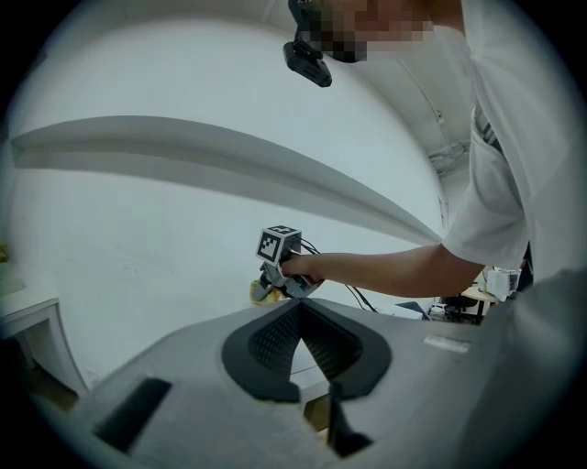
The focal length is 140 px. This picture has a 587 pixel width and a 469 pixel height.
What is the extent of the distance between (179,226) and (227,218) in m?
0.174

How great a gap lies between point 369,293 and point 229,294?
0.786 metres

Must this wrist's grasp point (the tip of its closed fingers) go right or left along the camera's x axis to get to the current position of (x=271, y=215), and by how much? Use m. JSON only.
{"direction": "left", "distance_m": 0.104}

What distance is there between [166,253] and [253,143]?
492 mm

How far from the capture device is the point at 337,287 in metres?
0.662

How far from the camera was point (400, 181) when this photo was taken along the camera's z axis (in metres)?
0.773

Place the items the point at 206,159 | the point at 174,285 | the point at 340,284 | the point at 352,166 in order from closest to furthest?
the point at 174,285, the point at 206,159, the point at 352,166, the point at 340,284

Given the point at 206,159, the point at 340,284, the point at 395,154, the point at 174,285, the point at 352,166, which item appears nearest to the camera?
the point at 174,285

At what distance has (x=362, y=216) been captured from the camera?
0.773 meters

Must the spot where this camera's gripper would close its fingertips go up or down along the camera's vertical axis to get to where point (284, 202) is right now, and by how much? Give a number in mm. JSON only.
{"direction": "up", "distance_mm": 182}

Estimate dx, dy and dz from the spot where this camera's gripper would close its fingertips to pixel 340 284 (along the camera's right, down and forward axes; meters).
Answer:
(0.227, 0.210, 0.561)

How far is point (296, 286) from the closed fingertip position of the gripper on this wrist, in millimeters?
177

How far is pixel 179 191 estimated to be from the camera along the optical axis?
1.311ft

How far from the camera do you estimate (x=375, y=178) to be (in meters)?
0.630

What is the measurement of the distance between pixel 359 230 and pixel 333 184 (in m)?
0.311

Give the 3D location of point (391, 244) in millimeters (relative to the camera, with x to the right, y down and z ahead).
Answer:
(709, 79, 903)

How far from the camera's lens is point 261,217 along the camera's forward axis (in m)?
0.526

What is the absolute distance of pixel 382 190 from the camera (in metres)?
0.645

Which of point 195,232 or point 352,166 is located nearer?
point 195,232

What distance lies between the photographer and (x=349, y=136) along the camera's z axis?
22.51 inches

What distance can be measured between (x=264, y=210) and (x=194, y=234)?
0.893 ft

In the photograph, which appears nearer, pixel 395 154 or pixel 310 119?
pixel 310 119

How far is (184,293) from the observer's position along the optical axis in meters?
0.388

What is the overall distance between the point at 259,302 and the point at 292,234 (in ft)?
0.661

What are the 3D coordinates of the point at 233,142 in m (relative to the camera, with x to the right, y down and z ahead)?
(-0.222, -0.330, 0.423)

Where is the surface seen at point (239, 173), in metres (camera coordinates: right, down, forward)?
(-0.215, -0.234, 0.493)
